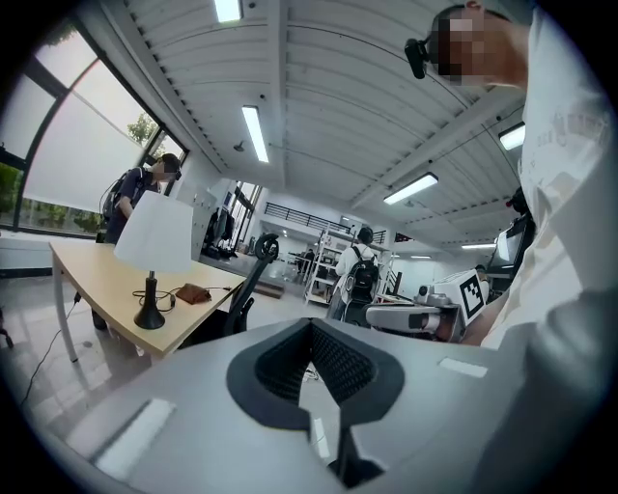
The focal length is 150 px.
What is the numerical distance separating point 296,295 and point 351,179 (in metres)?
3.198

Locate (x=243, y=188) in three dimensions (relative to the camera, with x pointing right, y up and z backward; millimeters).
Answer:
(-2133, 1887, -4381)

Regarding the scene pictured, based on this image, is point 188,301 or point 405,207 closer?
point 188,301

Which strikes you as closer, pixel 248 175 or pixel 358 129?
pixel 358 129

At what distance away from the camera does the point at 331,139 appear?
6.497 ft

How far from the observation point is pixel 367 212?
4059 mm

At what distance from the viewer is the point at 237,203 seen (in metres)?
4.439

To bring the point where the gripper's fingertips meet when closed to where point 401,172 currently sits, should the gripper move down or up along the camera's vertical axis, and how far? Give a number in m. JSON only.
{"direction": "up", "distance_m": 1.243}

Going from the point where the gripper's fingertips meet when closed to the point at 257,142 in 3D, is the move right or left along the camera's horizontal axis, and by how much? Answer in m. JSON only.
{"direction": "left", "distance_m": 0.788}

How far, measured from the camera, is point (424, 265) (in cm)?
394.2

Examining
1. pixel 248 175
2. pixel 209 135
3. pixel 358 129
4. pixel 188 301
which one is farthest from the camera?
pixel 248 175

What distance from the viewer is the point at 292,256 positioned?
4.487 meters

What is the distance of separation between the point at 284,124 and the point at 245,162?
74.68 inches

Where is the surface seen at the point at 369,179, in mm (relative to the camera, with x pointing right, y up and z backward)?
(1263, 1374, -2749)

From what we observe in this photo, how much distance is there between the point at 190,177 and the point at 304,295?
397.3cm

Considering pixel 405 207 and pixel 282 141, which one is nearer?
pixel 282 141

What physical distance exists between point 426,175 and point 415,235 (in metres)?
3.151

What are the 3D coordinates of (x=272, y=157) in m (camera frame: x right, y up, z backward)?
(-0.768, 1.893, -2.796)

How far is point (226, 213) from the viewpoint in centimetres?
393.0

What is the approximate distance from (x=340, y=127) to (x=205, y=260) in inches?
162.78

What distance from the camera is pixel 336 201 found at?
4025 millimetres

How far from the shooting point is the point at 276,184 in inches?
151.41

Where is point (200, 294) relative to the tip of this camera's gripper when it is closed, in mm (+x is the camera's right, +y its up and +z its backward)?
(-477, -160, -418)

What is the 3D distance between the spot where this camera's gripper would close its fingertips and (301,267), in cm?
419.6

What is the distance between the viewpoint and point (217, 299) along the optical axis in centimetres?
61.5

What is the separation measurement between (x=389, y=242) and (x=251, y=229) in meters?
4.336

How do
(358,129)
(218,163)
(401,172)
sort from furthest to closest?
(218,163), (401,172), (358,129)
